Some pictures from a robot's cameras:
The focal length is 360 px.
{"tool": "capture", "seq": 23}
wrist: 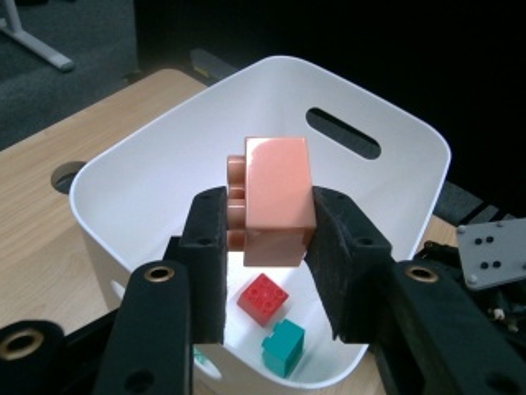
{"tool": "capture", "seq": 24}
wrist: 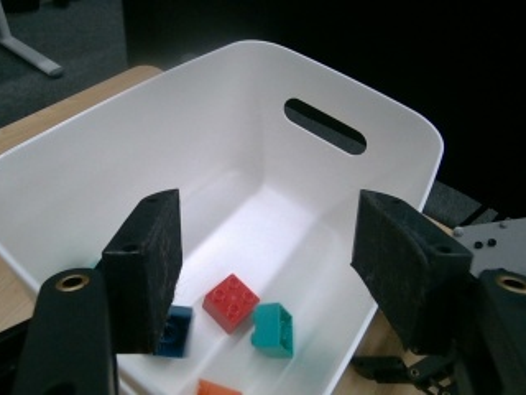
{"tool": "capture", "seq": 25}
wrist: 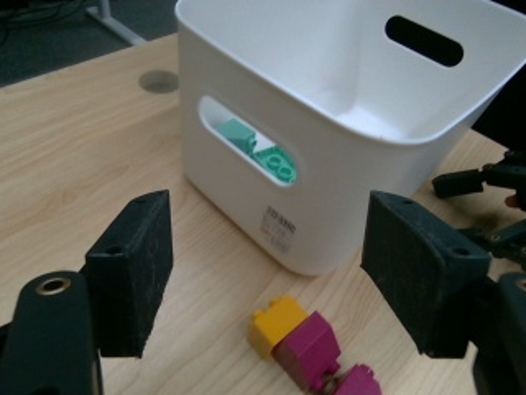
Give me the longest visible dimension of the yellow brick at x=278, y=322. 3.9 cm end to end.
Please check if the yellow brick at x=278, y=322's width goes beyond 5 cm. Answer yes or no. no
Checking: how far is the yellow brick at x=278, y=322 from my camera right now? It's 22.1 cm away.
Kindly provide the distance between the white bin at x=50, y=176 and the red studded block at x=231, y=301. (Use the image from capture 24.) About 15.2 cm.
